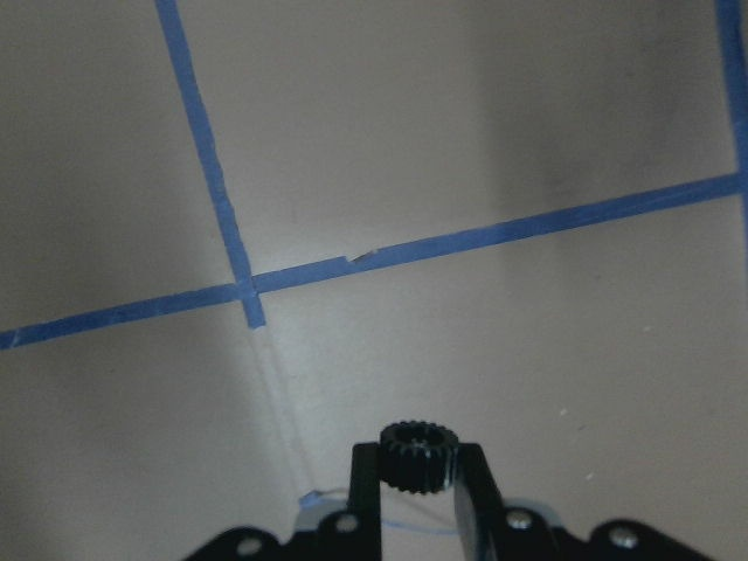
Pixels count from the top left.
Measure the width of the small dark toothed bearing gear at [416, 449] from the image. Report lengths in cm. ~2.0 cm
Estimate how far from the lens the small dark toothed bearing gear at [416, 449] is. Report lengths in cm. ~14.3 cm
